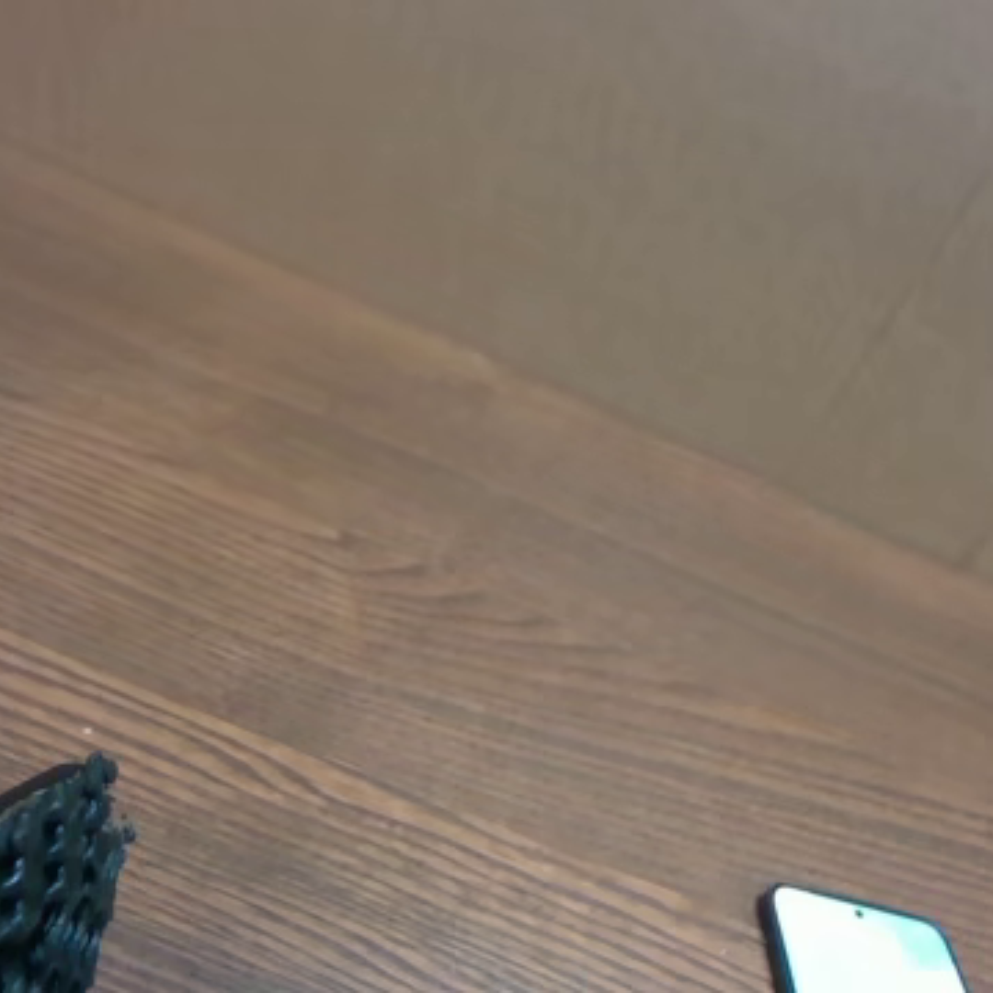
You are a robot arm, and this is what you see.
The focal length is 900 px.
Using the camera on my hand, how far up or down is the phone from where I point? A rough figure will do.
Estimate: 8 inches down.

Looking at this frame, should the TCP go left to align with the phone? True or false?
false

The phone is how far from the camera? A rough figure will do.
Close to 12 inches.

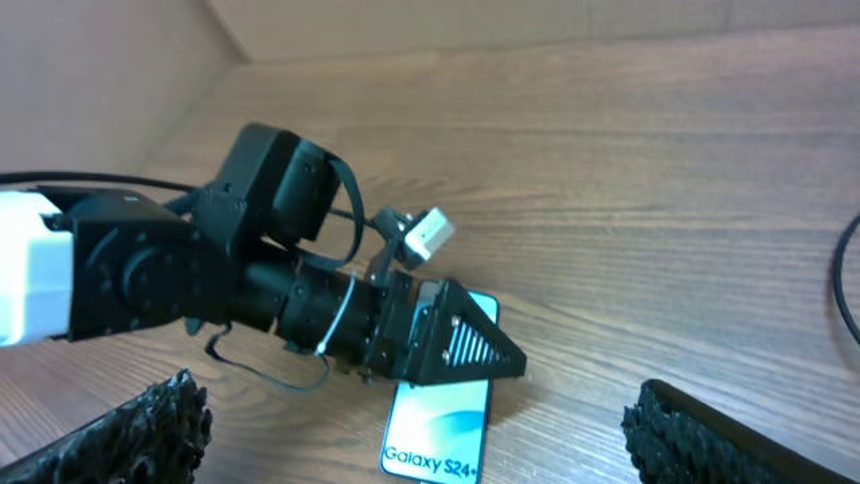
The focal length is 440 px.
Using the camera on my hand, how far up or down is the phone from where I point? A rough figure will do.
Estimate: 8 inches down.

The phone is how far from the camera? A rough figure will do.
Close to 14 inches.

